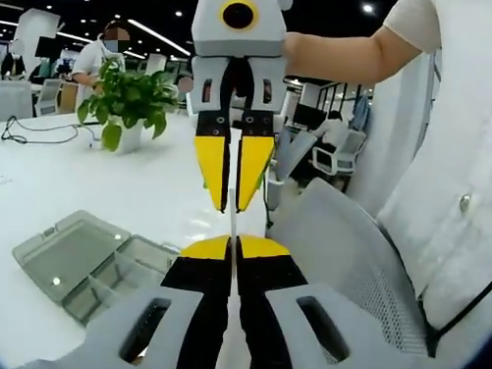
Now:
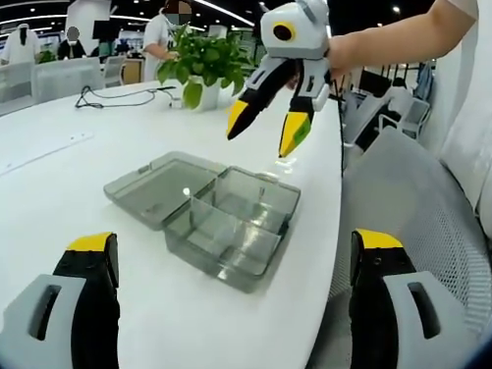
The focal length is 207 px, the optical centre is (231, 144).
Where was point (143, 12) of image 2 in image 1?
[89, 33]
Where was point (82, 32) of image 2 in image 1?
[26, 47]
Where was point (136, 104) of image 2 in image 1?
[59, 141]
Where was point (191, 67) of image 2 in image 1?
[111, 106]
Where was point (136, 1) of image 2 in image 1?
[83, 20]
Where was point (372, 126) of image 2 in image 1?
[306, 159]
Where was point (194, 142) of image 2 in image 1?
[106, 195]
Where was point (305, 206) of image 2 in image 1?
hidden
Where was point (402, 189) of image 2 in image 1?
[331, 256]
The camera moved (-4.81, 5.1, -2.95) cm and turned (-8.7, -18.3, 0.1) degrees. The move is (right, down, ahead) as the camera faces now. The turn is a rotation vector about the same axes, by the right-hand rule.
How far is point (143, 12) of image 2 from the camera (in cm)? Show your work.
Same point in image 1: (89, 33)
Lens distortion: too large to triangulate
Estimated depth ≈ 447.1 cm
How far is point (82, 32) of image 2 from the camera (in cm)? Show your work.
Same point in image 1: (26, 47)
Lens distortion: too large to triangulate
Estimated depth ≈ 343.9 cm
